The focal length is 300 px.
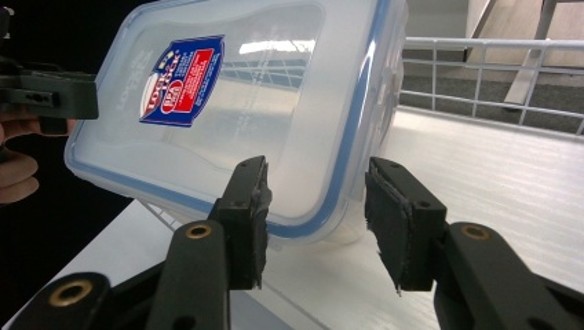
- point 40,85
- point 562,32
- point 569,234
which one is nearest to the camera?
point 40,85

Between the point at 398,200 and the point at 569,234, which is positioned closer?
the point at 398,200

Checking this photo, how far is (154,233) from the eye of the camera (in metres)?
0.491

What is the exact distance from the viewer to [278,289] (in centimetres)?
34.8

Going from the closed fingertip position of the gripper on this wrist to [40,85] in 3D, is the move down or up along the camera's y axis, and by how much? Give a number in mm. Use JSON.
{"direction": "up", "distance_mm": 54}

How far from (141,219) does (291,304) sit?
331mm

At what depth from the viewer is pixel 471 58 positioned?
1.510 metres

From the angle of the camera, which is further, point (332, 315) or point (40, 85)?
point (332, 315)

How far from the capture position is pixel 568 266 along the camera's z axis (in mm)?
288

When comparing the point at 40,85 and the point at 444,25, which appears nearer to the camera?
the point at 40,85

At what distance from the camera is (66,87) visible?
178 mm

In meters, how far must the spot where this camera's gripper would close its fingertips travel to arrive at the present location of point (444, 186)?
0.329

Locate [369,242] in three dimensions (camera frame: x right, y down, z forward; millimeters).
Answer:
(92, 92, 352)

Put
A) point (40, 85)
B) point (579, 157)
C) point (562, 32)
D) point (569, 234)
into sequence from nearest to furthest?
point (40, 85), point (569, 234), point (579, 157), point (562, 32)

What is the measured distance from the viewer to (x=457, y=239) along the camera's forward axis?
0.213 feet

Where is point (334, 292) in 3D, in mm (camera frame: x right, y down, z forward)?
(46, 140, 327)

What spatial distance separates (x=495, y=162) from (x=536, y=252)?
119 mm

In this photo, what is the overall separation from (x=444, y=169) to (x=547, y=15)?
1338 millimetres

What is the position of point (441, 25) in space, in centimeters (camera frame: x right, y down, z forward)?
(75.0, -69.8, 148.8)

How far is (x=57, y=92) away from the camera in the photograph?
0.179 meters

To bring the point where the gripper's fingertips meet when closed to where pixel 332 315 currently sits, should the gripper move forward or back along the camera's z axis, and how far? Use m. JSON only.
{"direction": "forward", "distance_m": 0.199}

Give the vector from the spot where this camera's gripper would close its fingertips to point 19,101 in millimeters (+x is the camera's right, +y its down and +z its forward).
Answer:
(-172, -45, 66)

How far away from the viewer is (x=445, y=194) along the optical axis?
37.5 cm

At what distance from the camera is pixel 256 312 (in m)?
0.352

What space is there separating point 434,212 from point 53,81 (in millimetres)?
215

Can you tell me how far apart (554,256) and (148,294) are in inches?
14.93

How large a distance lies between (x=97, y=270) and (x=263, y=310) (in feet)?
1.001
